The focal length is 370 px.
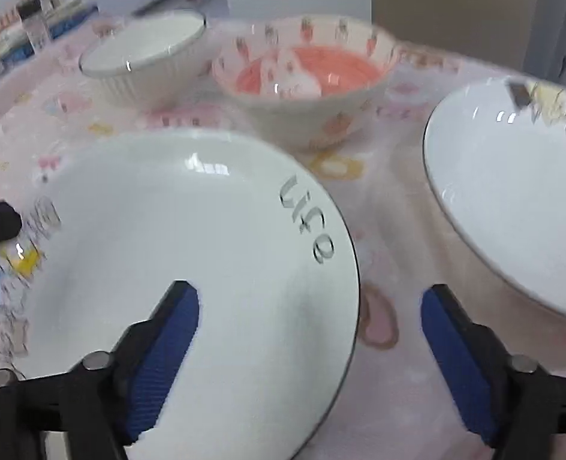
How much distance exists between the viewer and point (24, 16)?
373mm

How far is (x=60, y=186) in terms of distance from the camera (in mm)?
202

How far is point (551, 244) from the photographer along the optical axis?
173 mm

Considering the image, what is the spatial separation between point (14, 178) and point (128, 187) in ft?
0.506

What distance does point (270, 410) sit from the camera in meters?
0.136

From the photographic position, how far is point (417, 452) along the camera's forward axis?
12.8cm

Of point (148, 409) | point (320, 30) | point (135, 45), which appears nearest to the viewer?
point (148, 409)

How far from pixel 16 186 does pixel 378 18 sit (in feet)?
3.703

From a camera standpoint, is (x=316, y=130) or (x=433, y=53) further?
(x=433, y=53)

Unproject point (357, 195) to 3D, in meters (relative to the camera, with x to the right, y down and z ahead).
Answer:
(0.044, -0.020, 0.215)

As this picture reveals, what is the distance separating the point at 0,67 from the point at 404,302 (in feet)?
1.940

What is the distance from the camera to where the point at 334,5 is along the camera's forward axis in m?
1.518

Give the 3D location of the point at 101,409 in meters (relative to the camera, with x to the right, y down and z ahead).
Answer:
(-0.037, 0.037, 0.062)

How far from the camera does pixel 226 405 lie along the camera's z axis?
143mm

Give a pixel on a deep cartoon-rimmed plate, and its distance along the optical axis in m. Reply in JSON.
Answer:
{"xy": [554, 203], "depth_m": 0.190}

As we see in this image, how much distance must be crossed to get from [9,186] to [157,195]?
17.4cm

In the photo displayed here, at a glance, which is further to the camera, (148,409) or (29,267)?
(29,267)

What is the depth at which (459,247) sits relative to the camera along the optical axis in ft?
0.602
